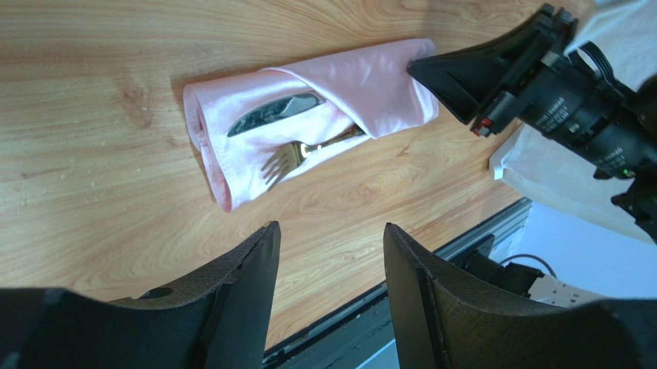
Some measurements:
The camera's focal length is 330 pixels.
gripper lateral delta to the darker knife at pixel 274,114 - 4 cm left
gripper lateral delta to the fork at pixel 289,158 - 4 cm left
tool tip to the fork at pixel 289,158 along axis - 12 cm
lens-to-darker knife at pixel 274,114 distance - 24 cm
